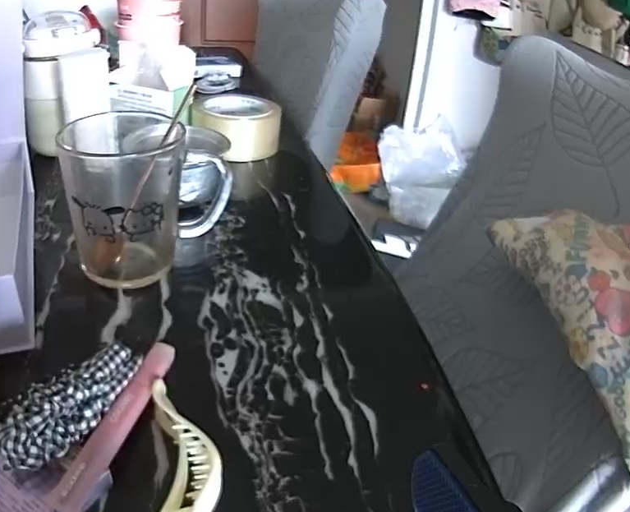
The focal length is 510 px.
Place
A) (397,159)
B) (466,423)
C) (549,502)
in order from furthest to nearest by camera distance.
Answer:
1. (397,159)
2. (549,502)
3. (466,423)

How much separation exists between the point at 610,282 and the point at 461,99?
194.5cm

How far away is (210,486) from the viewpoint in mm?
209

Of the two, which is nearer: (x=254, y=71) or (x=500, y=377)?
(x=500, y=377)

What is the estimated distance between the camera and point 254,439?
0.847 feet

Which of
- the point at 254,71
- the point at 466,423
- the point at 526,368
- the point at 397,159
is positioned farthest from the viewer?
the point at 397,159

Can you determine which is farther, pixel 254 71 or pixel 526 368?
pixel 254 71

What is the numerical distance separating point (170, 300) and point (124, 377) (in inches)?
3.95

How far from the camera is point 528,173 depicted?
0.498m

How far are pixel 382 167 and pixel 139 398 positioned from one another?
1.837 meters

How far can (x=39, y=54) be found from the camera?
0.437m

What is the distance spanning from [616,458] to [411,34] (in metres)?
2.012

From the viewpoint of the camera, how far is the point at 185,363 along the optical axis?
295 millimetres

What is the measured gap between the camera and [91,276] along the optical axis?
0.339m

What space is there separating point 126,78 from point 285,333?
378 millimetres

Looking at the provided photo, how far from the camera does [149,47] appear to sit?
1.759 ft

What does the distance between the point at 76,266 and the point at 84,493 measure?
21.2cm

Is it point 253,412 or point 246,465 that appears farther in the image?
point 253,412

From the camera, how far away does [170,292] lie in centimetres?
34.7

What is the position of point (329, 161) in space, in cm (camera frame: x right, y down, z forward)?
(2.4, -13.6, 72.8)

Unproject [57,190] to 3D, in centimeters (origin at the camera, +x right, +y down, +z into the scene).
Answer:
(-25.0, -6.9, 44.9)

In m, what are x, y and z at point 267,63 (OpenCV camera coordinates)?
(-0.078, -0.368, 0.918)

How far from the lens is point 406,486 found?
248 mm
